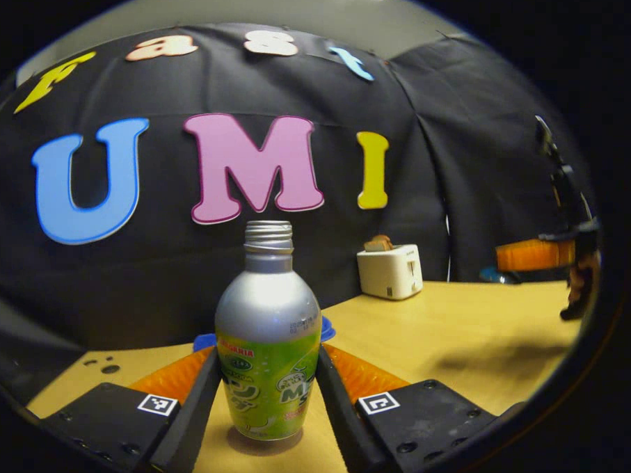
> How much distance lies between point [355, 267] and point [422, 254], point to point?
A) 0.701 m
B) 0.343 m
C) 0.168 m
B
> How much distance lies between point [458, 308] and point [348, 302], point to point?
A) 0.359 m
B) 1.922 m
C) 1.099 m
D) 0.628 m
A
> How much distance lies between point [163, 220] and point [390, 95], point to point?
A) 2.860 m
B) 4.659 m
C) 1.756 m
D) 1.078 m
D
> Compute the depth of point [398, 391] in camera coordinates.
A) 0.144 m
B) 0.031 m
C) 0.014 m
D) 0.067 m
D
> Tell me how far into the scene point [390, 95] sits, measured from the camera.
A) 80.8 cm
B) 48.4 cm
A
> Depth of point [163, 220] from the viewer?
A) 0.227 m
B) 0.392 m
B
